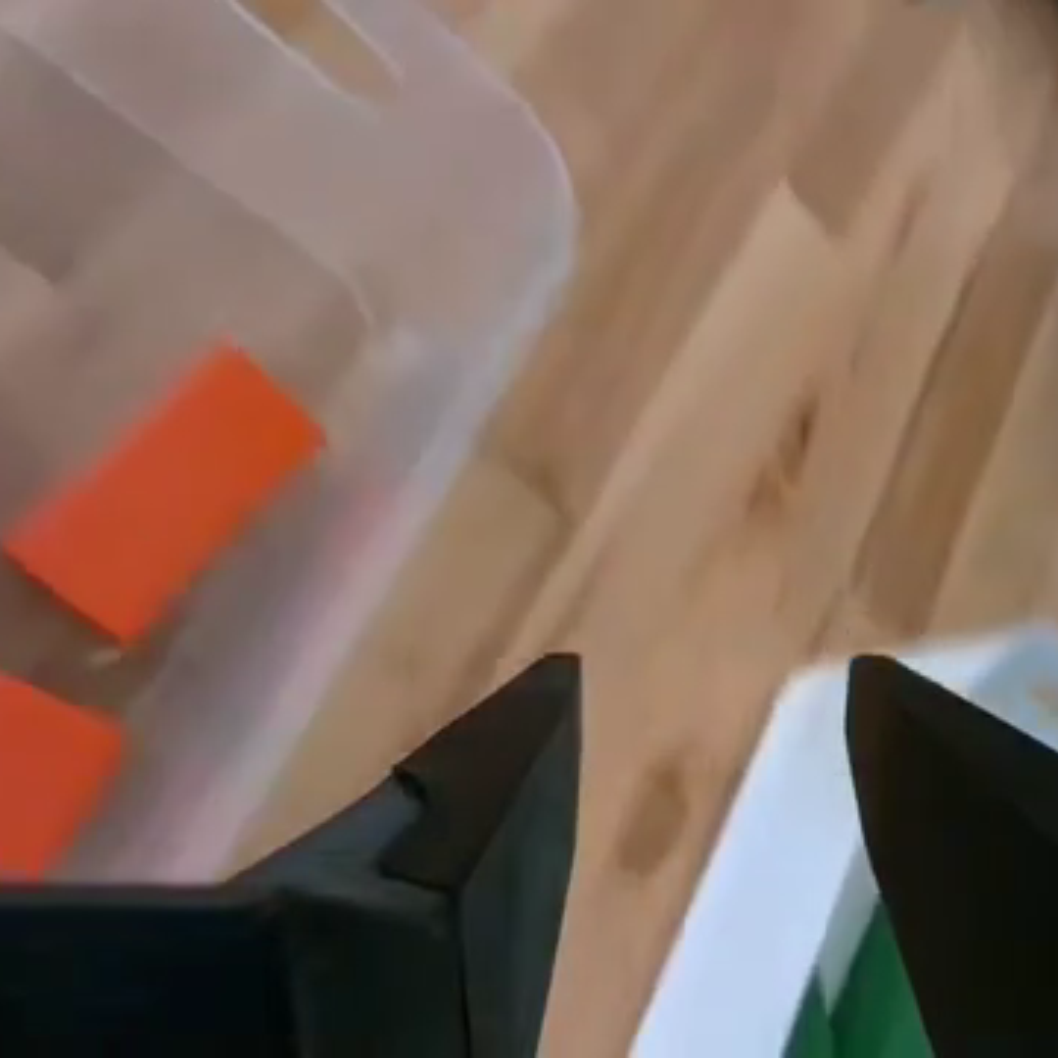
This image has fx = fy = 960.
width of the orange-red block at (x=119, y=542)? 2.6 cm
How long does the orange-red block at (x=119, y=542) measure from end to end? 5.7 cm
So how far away from us is the orange-red block at (x=119, y=542) in this picture? 17.2 cm
